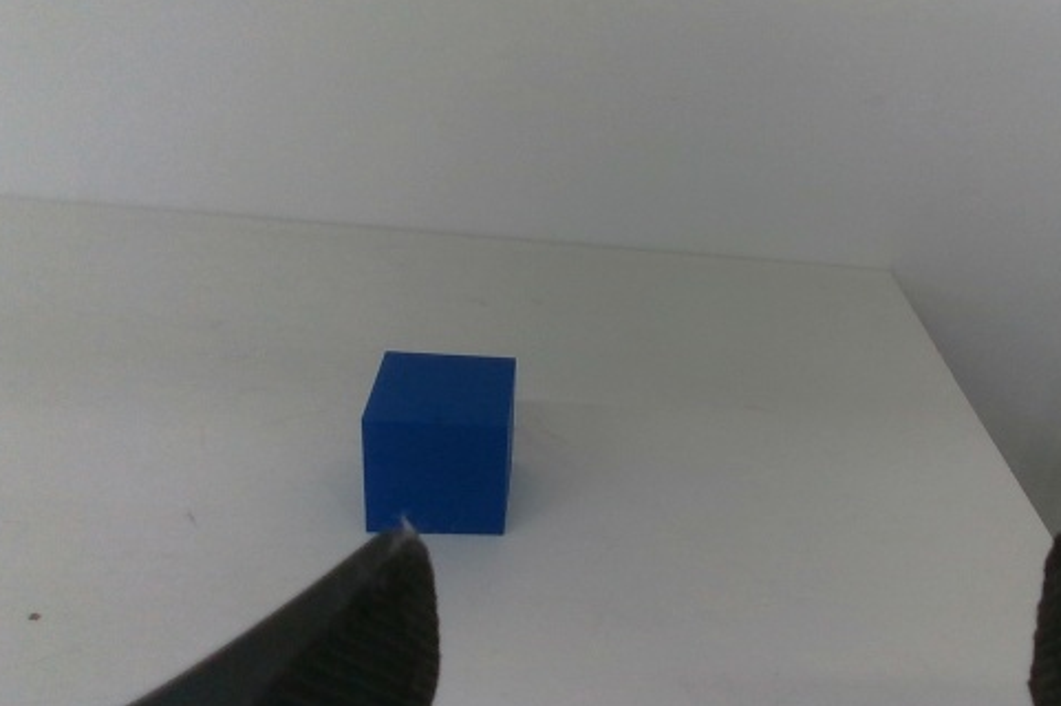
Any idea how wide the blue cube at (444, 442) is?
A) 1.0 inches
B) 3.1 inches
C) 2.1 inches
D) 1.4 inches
C) 2.1 inches

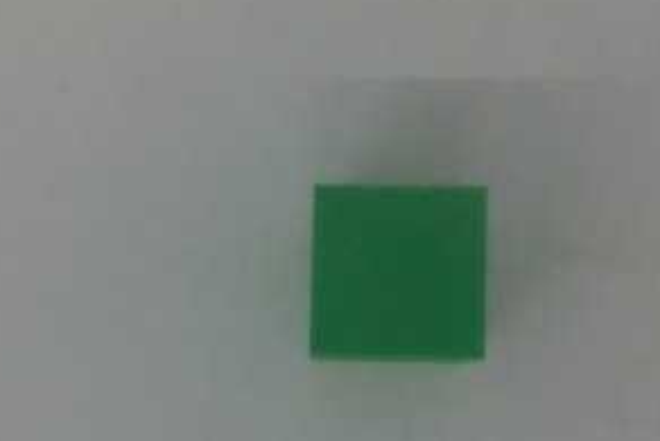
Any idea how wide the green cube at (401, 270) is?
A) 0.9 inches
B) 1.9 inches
B) 1.9 inches

